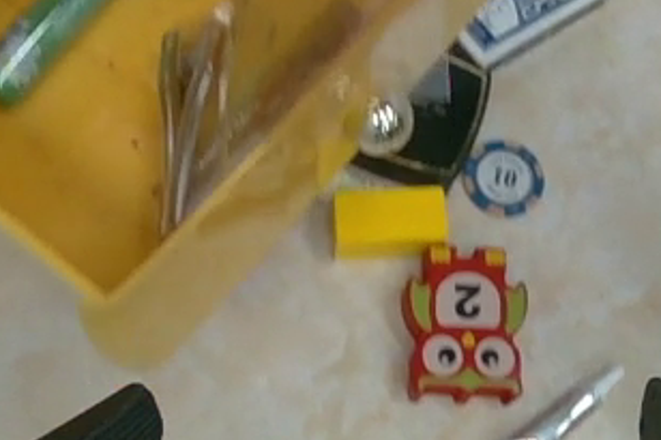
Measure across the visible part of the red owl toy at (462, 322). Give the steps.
Real span ≈ 6.6 cm
Opposite edges: (459, 402), (466, 256)
Span in pixels = √((466 − 459)² + (402 − 256)²) = 146 px
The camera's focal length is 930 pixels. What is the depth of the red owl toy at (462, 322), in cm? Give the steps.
Depth = focal length × real span / span in pixels = 930 × 6.6 / 146 = 42.0 cm
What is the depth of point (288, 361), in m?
0.416
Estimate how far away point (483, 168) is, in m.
0.453
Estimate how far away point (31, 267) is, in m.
0.416
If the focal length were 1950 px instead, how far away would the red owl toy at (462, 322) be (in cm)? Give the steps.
Depth = focal length × real span / span in pixels = 1950 × 6.6 / 146 = 88.2 cm
